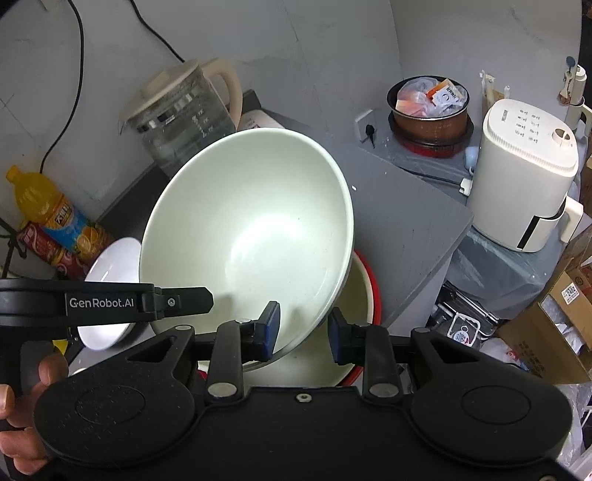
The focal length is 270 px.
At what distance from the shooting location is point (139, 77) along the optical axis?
37.8 cm

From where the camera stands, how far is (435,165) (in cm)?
63.7

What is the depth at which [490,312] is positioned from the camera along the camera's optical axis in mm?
599

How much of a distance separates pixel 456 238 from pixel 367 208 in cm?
11.6

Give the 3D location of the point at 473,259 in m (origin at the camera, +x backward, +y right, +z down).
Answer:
(-0.530, 0.384, 0.040)

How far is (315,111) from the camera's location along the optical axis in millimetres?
691

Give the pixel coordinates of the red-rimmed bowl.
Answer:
(360, 295)

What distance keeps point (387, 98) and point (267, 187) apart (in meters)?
0.64

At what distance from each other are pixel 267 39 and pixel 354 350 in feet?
2.08

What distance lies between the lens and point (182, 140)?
35.5cm

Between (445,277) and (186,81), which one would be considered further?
(445,277)

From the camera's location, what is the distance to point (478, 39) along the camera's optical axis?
466 millimetres

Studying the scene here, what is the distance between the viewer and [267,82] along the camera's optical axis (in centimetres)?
55.7

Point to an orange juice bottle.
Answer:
[48,215]

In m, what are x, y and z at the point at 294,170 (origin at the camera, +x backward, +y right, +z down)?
(-0.164, -0.005, -0.043)

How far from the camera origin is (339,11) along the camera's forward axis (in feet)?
1.73

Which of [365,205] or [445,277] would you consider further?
[445,277]

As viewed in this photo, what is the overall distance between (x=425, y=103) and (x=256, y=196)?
62.5 centimetres

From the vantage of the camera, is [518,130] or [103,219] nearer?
[518,130]

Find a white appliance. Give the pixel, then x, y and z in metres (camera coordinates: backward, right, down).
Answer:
[525, 174], at (-0.322, 0.358, -0.108)
